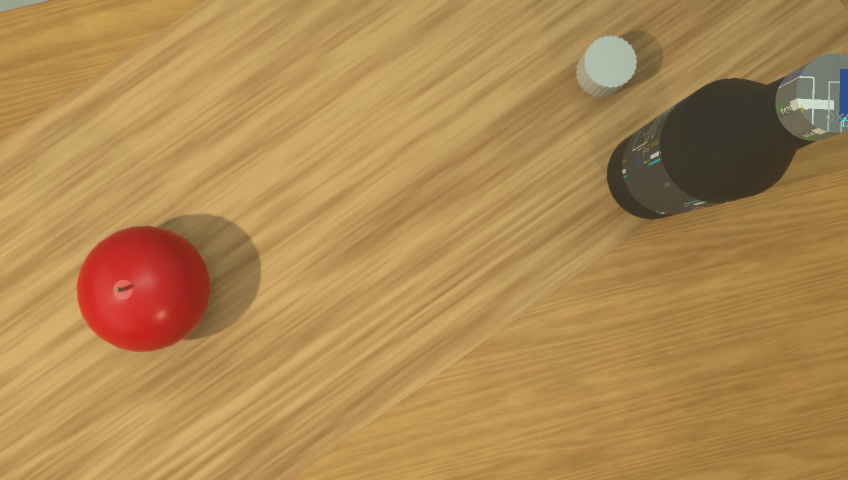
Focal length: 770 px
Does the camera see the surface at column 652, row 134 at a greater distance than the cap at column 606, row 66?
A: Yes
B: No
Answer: B
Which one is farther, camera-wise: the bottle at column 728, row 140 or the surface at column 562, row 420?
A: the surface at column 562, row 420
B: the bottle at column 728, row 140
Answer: A
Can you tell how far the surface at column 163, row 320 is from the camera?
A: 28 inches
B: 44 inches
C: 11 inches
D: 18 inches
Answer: D
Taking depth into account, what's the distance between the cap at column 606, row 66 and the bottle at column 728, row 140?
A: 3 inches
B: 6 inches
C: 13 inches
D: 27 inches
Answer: B
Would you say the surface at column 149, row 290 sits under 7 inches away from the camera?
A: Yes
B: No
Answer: B
